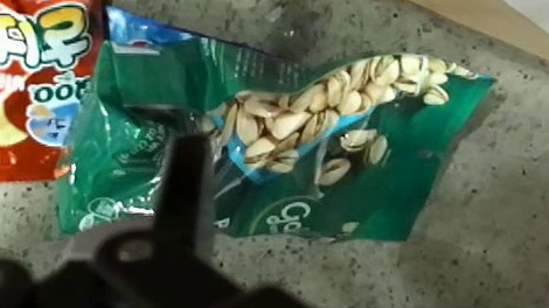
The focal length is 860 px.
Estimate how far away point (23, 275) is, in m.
0.110
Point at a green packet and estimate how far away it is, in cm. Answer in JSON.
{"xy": [333, 133], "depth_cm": 41.1}
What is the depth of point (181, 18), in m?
0.427
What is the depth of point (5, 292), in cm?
10.5
